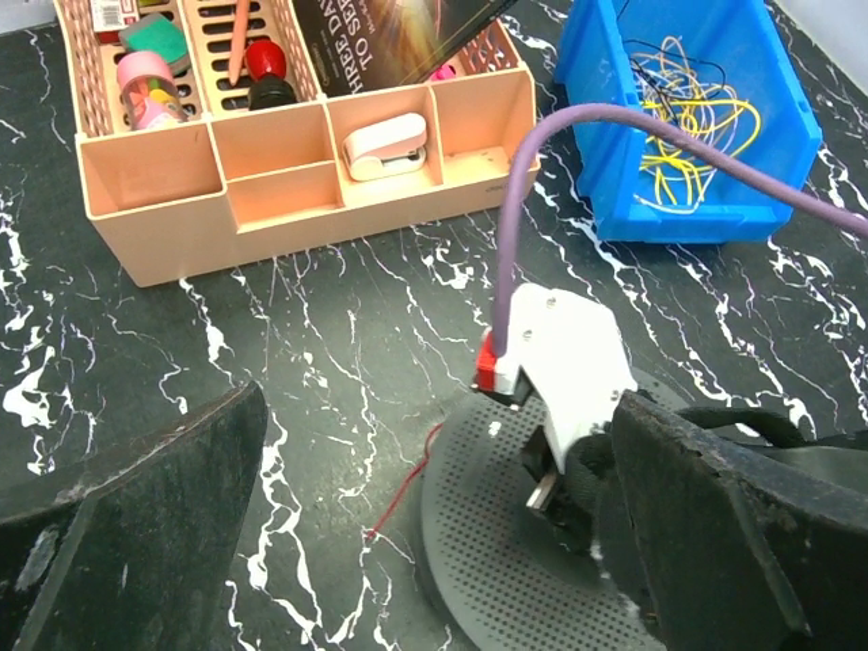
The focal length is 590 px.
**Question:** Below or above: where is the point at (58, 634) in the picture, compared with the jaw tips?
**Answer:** below

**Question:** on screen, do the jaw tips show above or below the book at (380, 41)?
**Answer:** below

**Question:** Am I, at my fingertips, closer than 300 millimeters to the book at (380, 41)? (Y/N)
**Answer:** N

